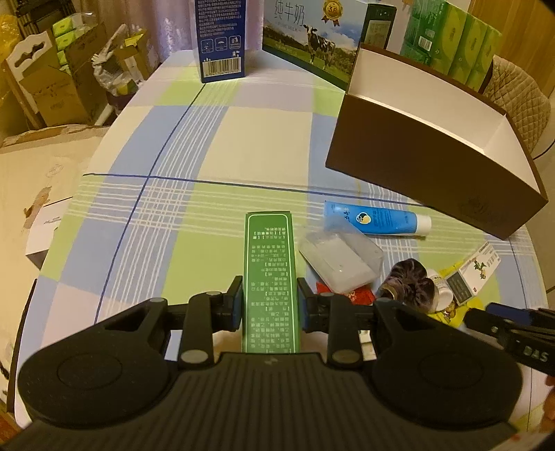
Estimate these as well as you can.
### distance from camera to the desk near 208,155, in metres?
0.355

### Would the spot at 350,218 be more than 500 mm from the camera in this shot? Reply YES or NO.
NO

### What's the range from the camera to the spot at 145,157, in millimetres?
350

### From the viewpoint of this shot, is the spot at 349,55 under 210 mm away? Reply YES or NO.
NO

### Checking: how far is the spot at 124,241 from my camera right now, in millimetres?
276

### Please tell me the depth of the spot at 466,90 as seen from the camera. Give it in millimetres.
345

